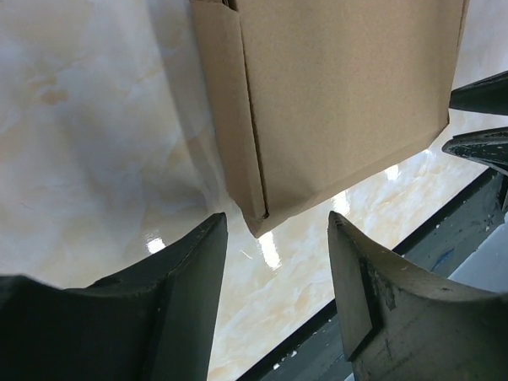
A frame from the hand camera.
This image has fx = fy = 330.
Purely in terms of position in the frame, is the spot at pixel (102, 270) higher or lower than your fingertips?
lower
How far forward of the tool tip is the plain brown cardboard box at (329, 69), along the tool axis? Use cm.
2.9
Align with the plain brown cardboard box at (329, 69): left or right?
right
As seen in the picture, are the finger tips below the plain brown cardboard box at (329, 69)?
yes
